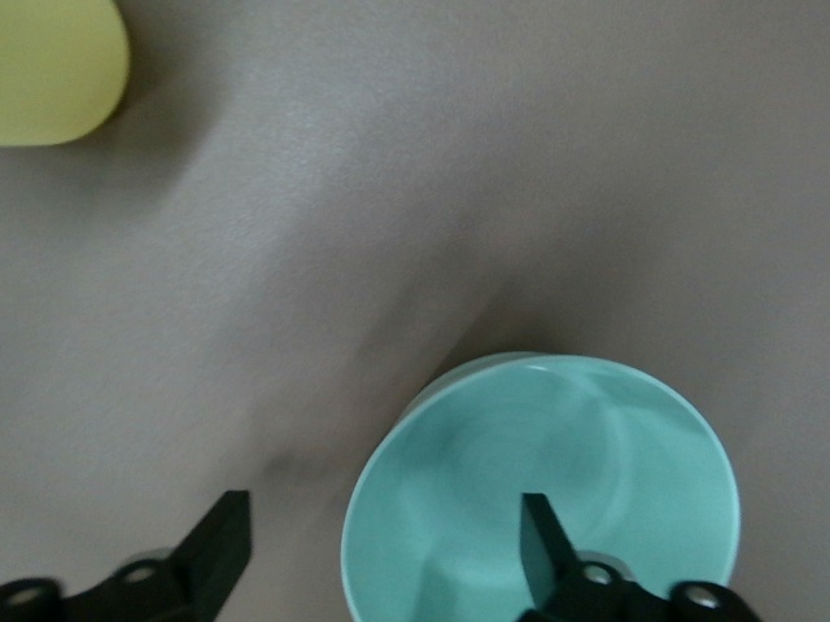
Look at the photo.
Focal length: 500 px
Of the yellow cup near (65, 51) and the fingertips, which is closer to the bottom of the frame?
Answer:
the fingertips
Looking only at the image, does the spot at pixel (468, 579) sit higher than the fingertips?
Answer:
no
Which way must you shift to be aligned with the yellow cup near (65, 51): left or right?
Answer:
left
